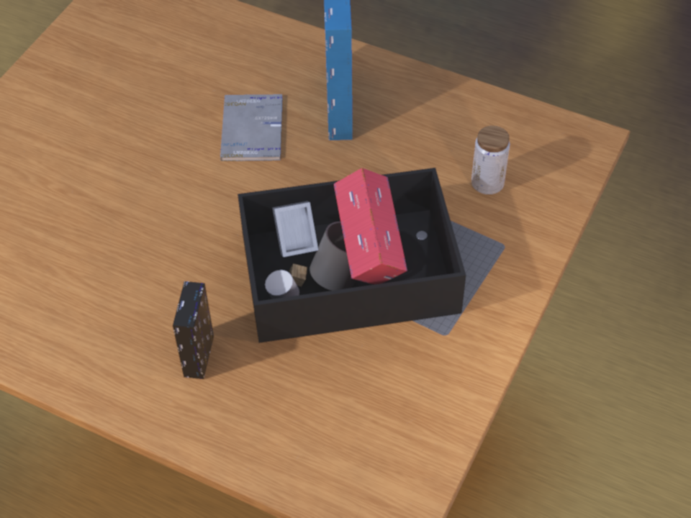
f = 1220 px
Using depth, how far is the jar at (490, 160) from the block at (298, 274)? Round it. 0.4 meters.
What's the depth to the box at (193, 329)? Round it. 2.1 meters.
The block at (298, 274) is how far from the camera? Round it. 2.3 meters.
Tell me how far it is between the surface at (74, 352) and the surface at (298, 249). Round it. 0.5 meters.
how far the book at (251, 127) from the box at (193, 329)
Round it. 0.6 meters.
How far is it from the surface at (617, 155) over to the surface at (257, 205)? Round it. 0.8 meters.
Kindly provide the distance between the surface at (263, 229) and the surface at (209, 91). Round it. 0.4 meters.
